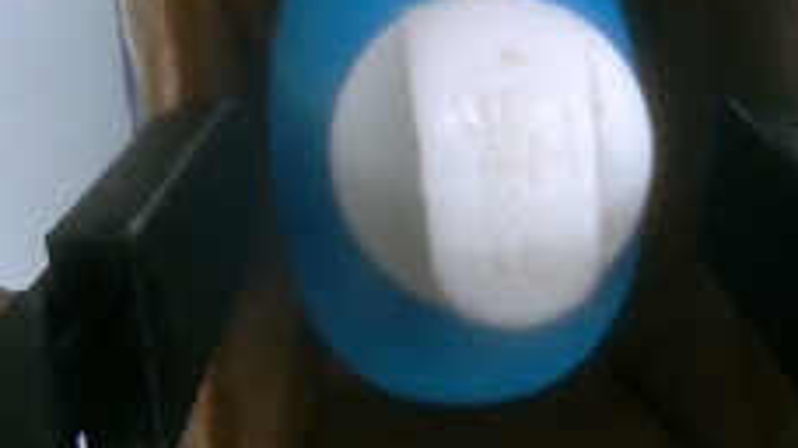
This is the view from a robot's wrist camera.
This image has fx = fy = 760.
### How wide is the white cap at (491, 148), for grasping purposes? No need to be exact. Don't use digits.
Thirty millimetres

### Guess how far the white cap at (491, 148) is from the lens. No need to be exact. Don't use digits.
Sixty-seven millimetres

